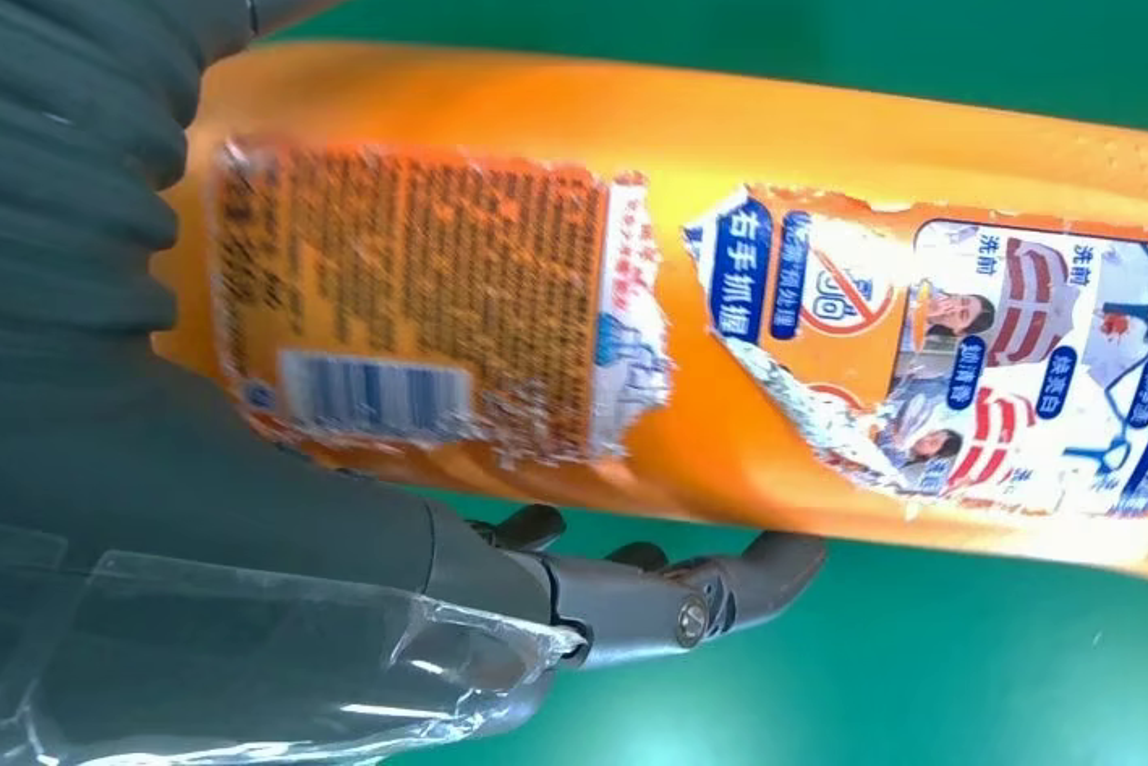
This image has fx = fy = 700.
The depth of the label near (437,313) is 11.7 centimeters.
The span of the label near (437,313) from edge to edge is 5.2 centimeters.
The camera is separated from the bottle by 11.5 centimeters.
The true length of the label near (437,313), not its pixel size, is 7.6 centimeters.
